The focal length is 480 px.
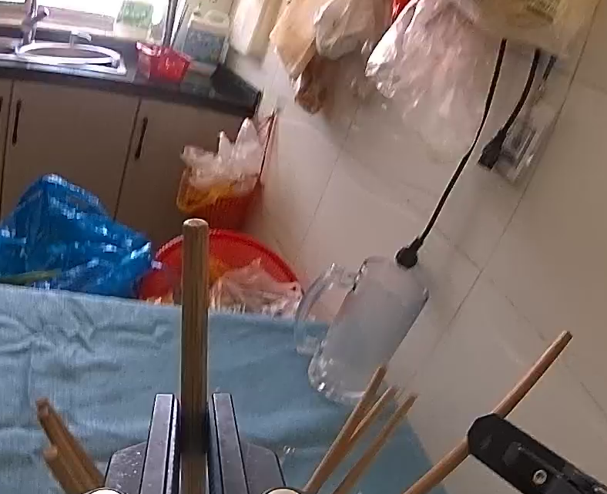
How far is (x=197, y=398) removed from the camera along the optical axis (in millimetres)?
115

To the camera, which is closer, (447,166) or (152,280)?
(447,166)

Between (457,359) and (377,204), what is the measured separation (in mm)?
326

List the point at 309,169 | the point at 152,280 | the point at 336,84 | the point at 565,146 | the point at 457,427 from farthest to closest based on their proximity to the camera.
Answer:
the point at 309,169, the point at 336,84, the point at 152,280, the point at 457,427, the point at 565,146

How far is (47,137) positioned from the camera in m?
1.177

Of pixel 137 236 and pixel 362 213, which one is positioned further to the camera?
pixel 362 213

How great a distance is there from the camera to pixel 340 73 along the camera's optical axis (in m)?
0.979

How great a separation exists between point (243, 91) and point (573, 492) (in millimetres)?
1497

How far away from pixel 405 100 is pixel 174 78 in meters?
0.928

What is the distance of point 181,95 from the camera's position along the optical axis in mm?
1293

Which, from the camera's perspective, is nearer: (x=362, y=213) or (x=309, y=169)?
(x=362, y=213)

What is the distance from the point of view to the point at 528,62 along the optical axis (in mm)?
581

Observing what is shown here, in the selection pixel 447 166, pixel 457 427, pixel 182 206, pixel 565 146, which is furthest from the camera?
pixel 182 206

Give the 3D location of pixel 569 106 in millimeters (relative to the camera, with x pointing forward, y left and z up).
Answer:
(530, -356, 183)

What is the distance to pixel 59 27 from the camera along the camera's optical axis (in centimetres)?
144.7

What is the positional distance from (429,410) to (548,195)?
13.94 inches

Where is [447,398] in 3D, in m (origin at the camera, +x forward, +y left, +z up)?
(0.651, -0.220, -0.213)

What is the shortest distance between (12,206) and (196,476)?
1.409 metres

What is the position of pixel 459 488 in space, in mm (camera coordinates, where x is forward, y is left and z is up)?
(590, -240, -331)

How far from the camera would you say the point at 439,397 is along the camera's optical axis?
2.183 ft

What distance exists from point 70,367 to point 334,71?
0.820 meters

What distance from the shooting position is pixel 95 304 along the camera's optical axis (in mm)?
488

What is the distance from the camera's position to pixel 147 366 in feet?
1.462
